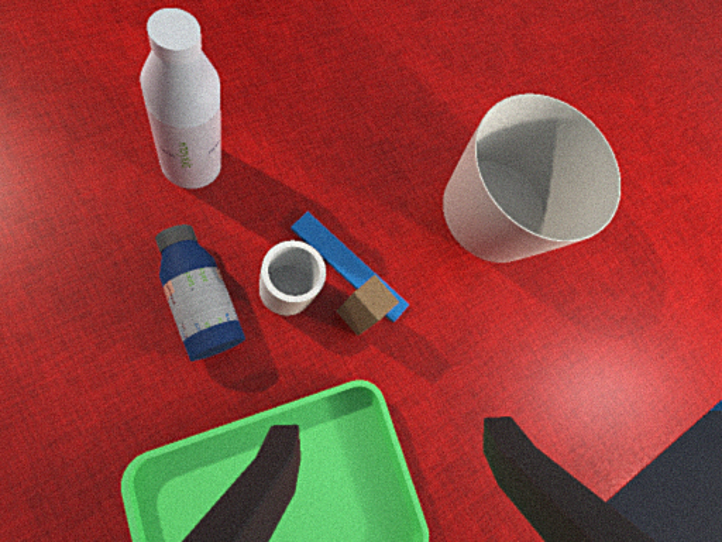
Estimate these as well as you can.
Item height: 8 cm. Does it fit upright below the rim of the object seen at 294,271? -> Nope.
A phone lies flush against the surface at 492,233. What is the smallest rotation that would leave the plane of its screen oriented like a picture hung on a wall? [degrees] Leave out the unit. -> 8
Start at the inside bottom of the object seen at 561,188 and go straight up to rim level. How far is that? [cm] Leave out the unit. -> 9
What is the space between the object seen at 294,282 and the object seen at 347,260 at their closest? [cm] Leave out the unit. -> 2
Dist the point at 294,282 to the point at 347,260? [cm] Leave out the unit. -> 5
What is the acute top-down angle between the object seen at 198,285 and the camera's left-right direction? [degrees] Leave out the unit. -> 66
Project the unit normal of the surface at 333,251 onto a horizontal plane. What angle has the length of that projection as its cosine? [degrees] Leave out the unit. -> 89
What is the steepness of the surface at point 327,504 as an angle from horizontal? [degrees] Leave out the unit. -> 0
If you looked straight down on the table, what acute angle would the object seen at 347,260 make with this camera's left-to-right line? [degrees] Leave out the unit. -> 41
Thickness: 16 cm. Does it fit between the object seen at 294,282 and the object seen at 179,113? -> Nope.
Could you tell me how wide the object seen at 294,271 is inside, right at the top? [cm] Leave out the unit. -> 4
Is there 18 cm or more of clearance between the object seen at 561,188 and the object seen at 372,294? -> Nope.
